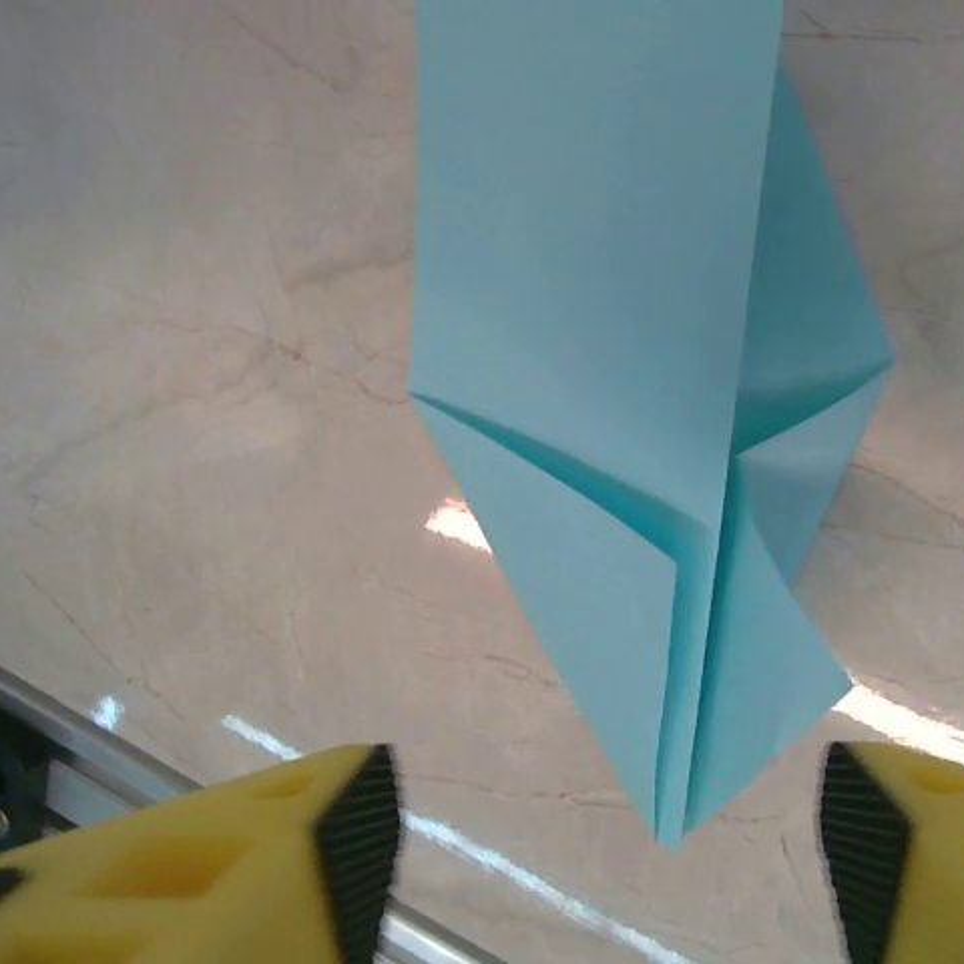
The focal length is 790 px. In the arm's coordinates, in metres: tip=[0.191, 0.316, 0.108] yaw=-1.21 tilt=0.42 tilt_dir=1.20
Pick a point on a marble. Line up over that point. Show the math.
Marble: pixel (219, 541)
Spot straight below the gripper: (710, 610)
Offset right in the image ≈ -0.154 m
Offset up in the image ≈ -0.007 m, after correcting for the viewing angle (in raw pixels, the point is above the landing spot)
Image right, in the arm's axes = (cos(yaw), sin(yaw)) = (cos(-1.21), sin(-1.21)) = (0.353, -0.936)
Image up, in the arm's axes = (-sin(yaw), cos(yaw)) = (0.936, 0.353)
Move = offset right × image right + offset up × image up = -0.154 × (0.353, -0.936) + (-0.007) × (0.936, 0.353) = (-0.061, 0.142) m
Target = tip + move = (0.191, 0.316) + (-0.061, 0.142) = (0.130, 0.458) m
Distance to move = √((-0.061)² + 0.142²) = 0.155 m
Already lined up (within 0.02 m)? 0.155 ≥ 0.02, so no
